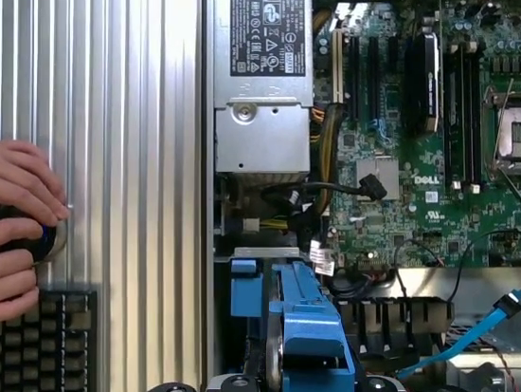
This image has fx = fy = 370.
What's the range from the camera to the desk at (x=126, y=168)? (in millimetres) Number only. 427
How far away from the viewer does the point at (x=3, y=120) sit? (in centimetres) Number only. 43.1
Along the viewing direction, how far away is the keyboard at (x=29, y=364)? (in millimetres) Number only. 375
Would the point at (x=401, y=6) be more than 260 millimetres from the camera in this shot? yes
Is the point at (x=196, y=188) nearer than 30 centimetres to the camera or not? no
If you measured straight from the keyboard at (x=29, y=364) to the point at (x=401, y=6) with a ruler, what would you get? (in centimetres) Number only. 54.4
